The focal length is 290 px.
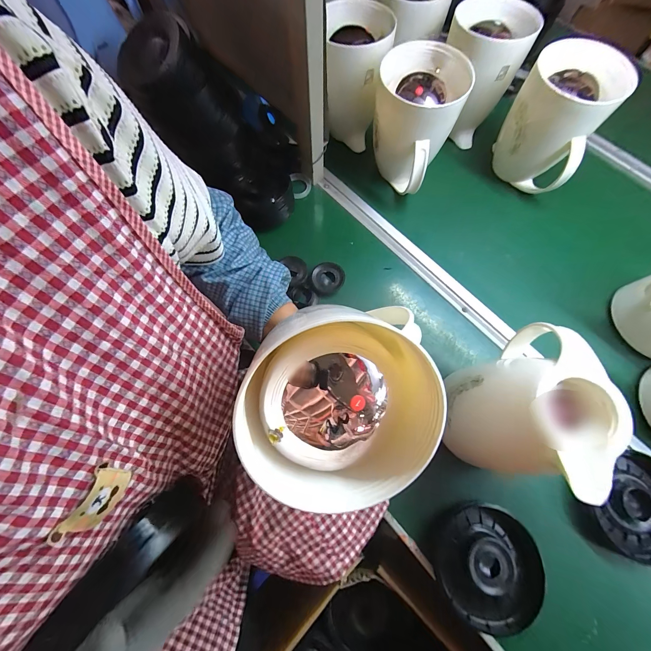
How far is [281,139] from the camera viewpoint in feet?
2.012

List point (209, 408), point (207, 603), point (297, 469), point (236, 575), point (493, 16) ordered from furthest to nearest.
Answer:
point (493, 16), point (236, 575), point (207, 603), point (209, 408), point (297, 469)

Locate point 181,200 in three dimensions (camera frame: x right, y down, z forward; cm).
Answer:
(-12.6, -10.9, 25.1)

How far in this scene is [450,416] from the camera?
0.399m

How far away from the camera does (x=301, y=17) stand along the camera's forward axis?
371mm

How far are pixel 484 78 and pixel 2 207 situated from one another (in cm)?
69.9

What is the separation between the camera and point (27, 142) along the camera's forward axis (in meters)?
0.140

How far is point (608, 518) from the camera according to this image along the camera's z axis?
41.1 cm

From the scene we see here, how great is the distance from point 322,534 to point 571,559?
15.27 inches

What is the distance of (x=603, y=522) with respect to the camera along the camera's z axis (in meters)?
0.412

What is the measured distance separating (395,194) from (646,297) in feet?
1.466

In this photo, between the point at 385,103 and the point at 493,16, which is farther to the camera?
the point at 493,16

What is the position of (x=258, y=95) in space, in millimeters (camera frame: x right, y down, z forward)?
(-139, -478, 595)

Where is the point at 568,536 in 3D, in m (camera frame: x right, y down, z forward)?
(0.364, 0.317, 0.430)

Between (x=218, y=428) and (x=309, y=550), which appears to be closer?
(x=218, y=428)

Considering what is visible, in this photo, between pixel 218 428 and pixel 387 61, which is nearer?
pixel 218 428

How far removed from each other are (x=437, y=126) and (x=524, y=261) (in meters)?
0.298

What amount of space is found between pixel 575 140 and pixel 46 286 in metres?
0.723

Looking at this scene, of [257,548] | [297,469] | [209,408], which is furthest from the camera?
[257,548]

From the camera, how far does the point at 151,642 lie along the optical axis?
0.207m

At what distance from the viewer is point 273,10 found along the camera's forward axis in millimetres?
409

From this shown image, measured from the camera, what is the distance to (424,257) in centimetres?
55.0

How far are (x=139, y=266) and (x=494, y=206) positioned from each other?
63.9cm
